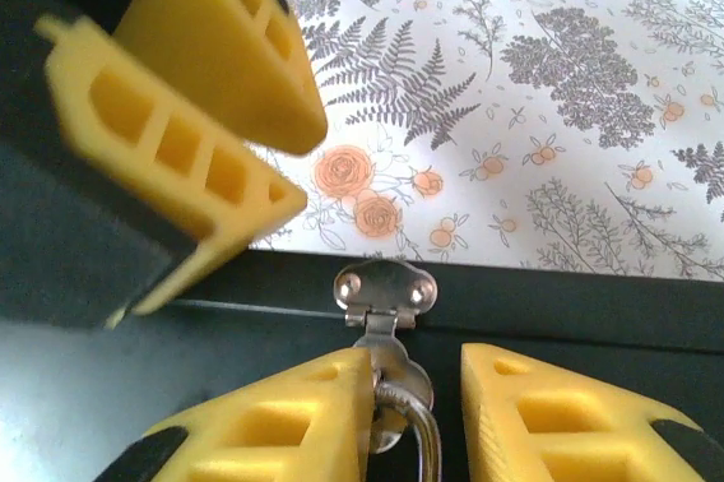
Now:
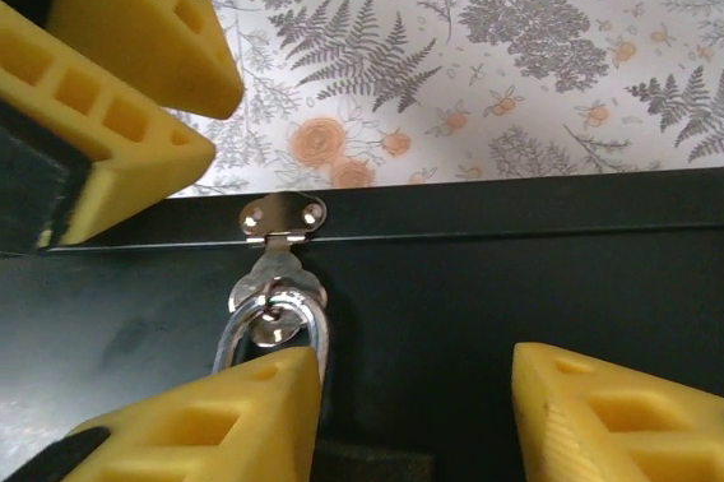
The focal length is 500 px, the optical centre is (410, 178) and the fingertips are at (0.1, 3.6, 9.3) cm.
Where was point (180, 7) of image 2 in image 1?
[270, 29]
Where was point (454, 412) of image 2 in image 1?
out of view
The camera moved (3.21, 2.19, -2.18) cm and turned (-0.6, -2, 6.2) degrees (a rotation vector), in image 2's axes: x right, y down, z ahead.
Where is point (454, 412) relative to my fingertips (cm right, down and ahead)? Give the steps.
In image 1: out of view, so can't triangulate
Estimated depth ≈ 10.3 cm
Right of the camera = (x − centre x) × depth / focal length = (454 − 410) × 10.3 / 500 = 0.9 cm
Down from the camera = (y − centre y) × depth / focal length = (412 − 178) × 10.3 / 500 = 4.8 cm
From the fingertips = (right, down, depth) − fingertips = (0.9, 4.8, 10.3) − (0.1, 3.6, 9.3) = (0.8, 1.2, 1.0) cm
Between the fingers? maybe
